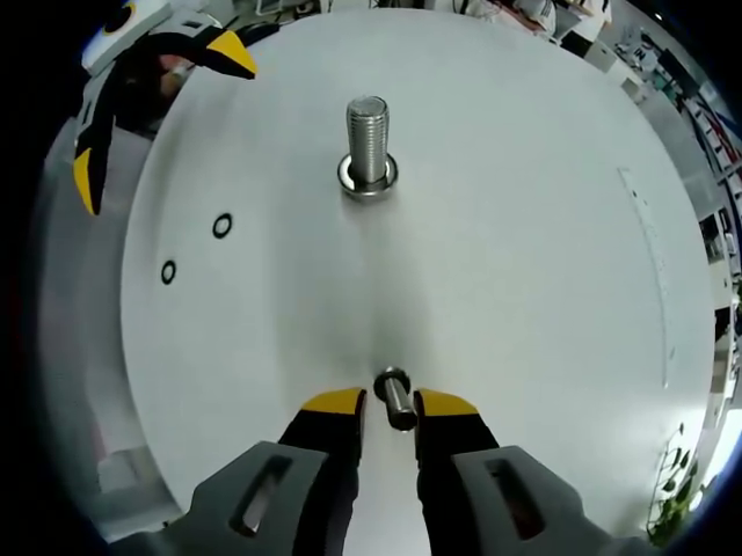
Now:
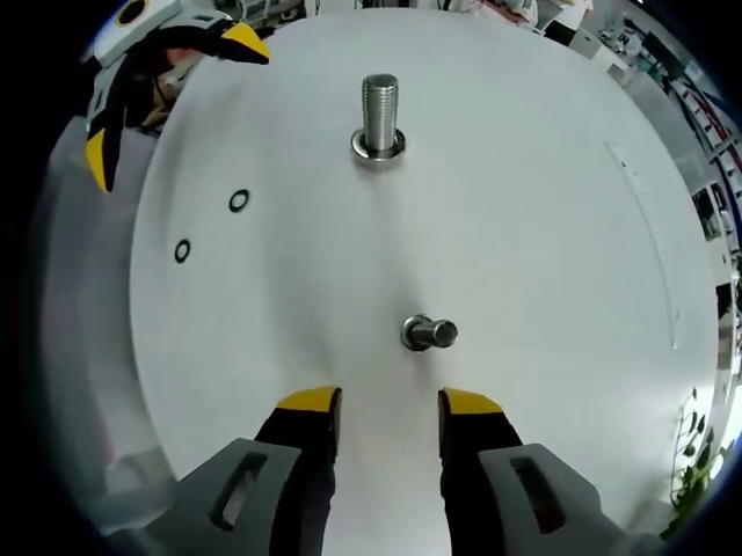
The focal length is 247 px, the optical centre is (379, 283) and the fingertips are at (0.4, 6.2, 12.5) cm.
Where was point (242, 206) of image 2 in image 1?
[226, 232]
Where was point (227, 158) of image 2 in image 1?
[215, 175]
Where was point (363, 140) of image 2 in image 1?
[350, 171]
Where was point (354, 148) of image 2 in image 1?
[341, 178]
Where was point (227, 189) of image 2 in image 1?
[212, 211]
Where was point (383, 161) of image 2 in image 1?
[371, 195]
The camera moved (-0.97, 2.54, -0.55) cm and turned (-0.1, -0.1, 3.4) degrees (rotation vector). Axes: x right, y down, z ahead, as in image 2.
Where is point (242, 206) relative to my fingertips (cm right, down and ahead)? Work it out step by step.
Match in image 1: (226, 232)
Lens distortion: too large to triangulate
Depth by eye: about 14.9 cm
Right of the camera: about -9.7 cm
Down from the camera: about -5.4 cm
From the fingertips = (right, down, depth) - fingertips = (-9.7, -5.4, 14.9) - (0.4, 6.2, 12.5) = (-10.1, -11.6, 2.4) cm
Between the fingers? no
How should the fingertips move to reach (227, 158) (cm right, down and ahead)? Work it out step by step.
Match in image 1: (215, 175)
Lens distortion: too large to triangulate
Depth by eye: about 15.9 cm
Right of the camera: about -12.8 cm
Down from the camera: about -10.5 cm
From the fingertips = (right, down, depth) - fingertips = (-12.8, -10.5, 15.9) - (0.4, 6.2, 12.5) = (-13.2, -16.7, 3.4) cm
Between the fingers? no
